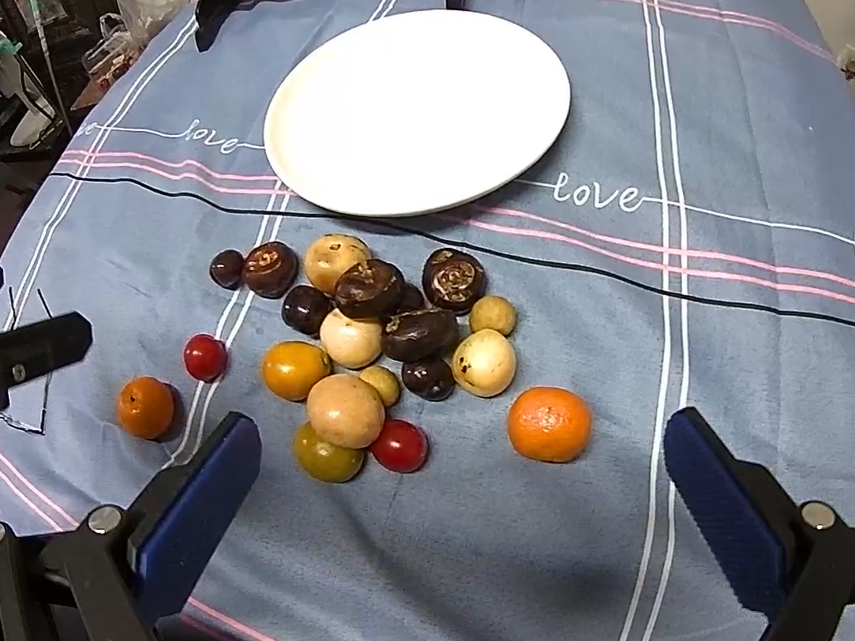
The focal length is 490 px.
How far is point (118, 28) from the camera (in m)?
1.061
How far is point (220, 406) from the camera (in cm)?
29.7
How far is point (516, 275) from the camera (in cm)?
32.4
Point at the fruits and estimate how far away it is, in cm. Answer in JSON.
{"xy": [384, 344], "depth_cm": 27.4}
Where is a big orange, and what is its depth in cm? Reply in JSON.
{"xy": [549, 423], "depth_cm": 24.1}
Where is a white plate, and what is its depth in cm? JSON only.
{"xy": [419, 120], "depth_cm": 40.1}
